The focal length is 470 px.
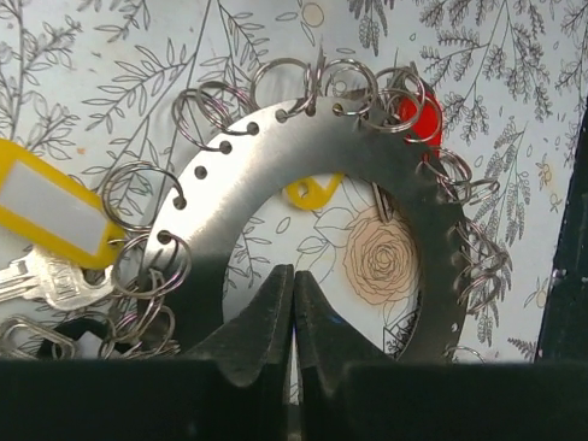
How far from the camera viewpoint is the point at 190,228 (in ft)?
0.493

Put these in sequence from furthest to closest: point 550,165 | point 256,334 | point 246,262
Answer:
point 550,165, point 246,262, point 256,334

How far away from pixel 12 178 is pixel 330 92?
4.42 inches

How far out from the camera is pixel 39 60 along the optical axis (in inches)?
5.35

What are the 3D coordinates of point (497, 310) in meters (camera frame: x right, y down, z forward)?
(0.097, 0.043, 0.224)

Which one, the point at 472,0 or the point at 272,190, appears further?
the point at 472,0

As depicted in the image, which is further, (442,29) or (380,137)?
(442,29)

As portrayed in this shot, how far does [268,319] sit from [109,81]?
9.4 centimetres

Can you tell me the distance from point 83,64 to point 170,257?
64mm

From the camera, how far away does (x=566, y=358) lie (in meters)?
0.251

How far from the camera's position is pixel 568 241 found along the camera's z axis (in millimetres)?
249

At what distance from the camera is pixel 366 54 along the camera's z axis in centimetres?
18.9

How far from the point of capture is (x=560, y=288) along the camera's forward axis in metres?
0.247

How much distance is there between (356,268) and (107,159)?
3.89 inches

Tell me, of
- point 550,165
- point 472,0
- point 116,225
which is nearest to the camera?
point 116,225

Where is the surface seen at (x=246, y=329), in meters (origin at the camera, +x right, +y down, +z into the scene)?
(-0.009, 0.021, 0.093)

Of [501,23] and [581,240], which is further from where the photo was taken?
[581,240]

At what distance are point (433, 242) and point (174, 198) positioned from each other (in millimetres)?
109

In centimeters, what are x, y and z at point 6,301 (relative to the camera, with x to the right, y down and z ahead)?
(-8.1, 2.3, 13.3)

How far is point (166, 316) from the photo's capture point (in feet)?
0.484

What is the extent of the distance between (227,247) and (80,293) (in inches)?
1.82

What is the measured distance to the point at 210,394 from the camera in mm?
33

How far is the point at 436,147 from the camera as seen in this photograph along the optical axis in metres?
0.199
